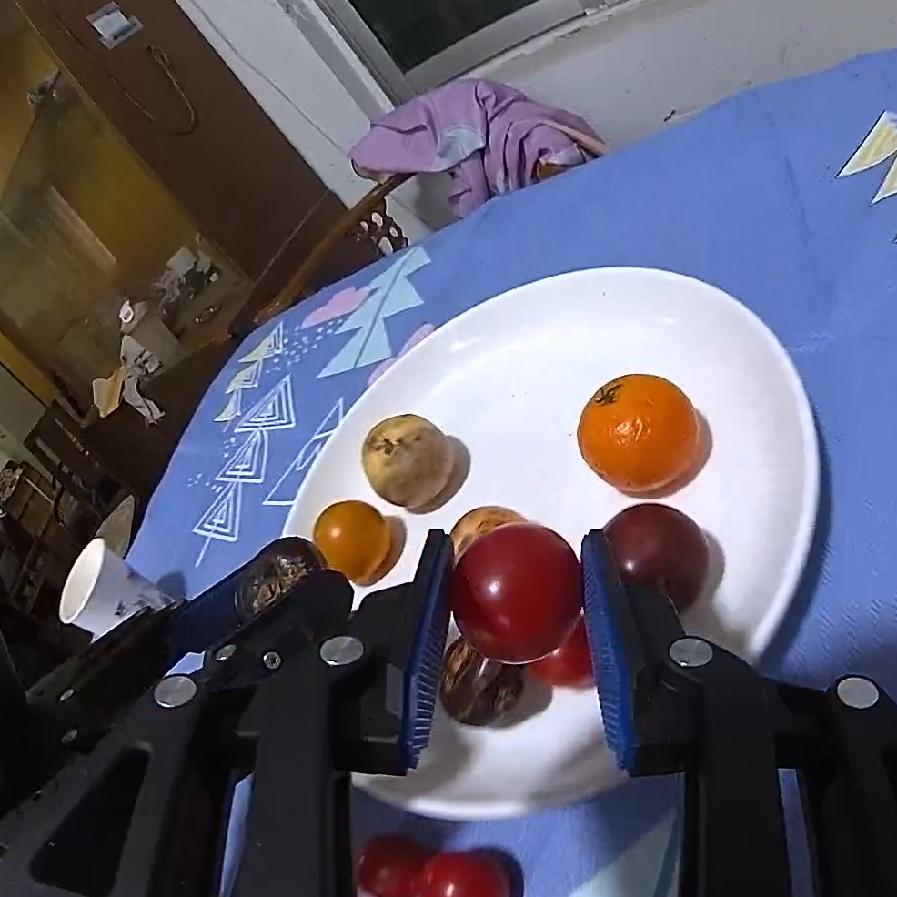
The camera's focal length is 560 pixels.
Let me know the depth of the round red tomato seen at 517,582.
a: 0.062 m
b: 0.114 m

b

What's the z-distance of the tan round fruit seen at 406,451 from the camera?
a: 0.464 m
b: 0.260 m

b

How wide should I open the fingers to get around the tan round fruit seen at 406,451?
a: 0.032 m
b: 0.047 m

b

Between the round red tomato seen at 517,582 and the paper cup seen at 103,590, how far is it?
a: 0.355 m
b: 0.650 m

a

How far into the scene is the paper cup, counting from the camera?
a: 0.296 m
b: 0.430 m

a

